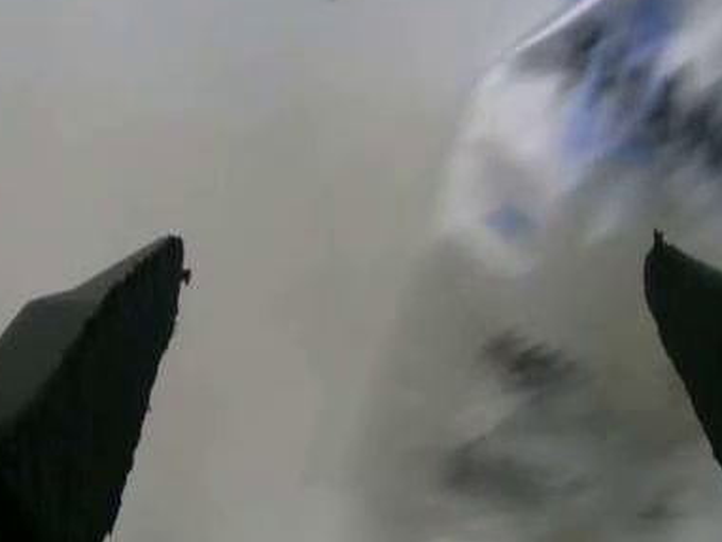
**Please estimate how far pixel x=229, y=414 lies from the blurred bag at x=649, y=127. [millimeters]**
Just about 300mm.

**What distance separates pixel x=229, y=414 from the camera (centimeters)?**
Roughly 42.6cm.

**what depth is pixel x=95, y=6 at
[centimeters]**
Somewhere near 32.1cm.

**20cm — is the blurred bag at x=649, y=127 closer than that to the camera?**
No.

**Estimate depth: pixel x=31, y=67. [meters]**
0.327m from the camera.

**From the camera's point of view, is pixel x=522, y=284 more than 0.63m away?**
No.

